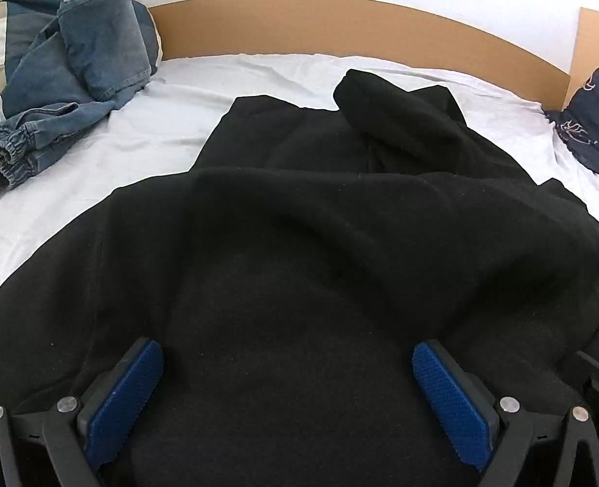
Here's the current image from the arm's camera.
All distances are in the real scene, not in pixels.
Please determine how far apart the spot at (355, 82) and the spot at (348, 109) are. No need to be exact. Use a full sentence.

The segment joining the spot at (355, 82) and the spot at (348, 109) has a length of 22 mm.

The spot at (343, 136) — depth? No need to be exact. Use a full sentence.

The picture puts the spot at (343, 136) at a depth of 215 mm.

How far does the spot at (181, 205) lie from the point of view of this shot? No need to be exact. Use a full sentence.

The distance between the lens and the spot at (181, 205) is 116 mm.

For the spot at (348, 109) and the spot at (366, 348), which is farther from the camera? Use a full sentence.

Seen from the camera, of the spot at (348, 109) and the spot at (366, 348) the further one is the spot at (348, 109).

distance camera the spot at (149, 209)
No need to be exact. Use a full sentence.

The z-distance from the camera to the spot at (149, 209) is 116 mm.

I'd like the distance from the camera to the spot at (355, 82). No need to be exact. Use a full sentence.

The spot at (355, 82) sits 192 mm from the camera.

